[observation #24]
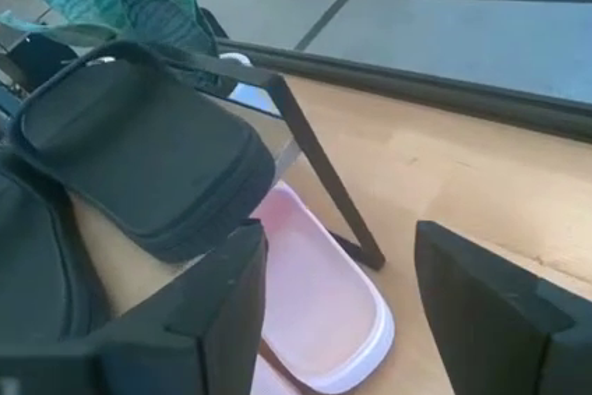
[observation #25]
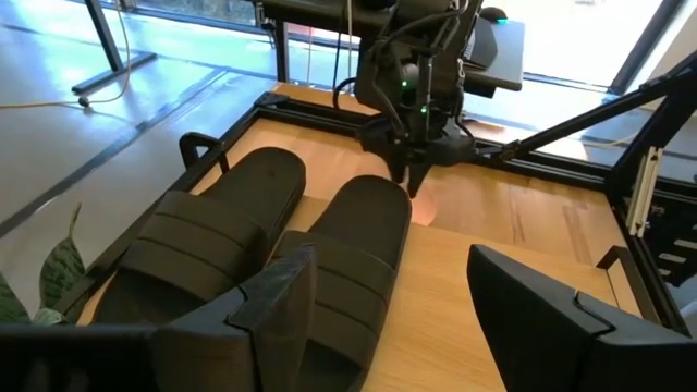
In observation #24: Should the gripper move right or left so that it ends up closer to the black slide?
left
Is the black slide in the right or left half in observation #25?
left
